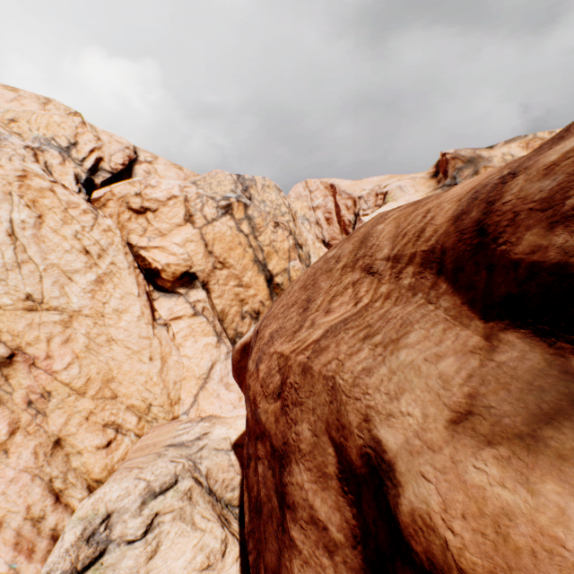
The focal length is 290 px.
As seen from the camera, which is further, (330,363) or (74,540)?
(74,540)

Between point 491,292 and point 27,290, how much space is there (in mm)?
19403

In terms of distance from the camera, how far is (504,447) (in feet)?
5.58

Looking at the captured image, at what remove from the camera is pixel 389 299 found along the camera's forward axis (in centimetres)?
373

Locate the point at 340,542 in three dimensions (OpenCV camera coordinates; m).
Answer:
(0.51, 2.44, 2.75)

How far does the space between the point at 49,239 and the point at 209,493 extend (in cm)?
1615

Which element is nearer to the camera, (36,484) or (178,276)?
(36,484)

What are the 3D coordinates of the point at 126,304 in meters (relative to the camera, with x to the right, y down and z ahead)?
(-10.54, 1.15, 18.89)

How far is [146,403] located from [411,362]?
1795 centimetres

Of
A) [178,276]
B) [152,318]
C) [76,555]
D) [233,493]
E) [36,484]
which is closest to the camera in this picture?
[76,555]

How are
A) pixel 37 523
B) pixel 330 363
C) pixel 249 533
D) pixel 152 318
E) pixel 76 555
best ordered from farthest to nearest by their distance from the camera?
pixel 152 318, pixel 37 523, pixel 76 555, pixel 249 533, pixel 330 363

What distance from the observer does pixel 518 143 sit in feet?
99.8

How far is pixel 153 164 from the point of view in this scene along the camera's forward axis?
28.3 metres

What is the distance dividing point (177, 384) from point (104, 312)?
6.35 m

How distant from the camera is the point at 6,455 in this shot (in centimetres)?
1142

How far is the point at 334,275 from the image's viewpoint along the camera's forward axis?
4.89m

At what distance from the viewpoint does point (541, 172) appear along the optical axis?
7.91ft

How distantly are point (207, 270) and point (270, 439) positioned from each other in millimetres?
21406

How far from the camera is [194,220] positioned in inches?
974

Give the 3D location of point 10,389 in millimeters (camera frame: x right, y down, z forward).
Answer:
(-12006, 4456, 12453)

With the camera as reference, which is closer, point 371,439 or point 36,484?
point 371,439

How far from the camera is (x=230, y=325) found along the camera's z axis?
2547 centimetres

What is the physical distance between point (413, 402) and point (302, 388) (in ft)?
4.92
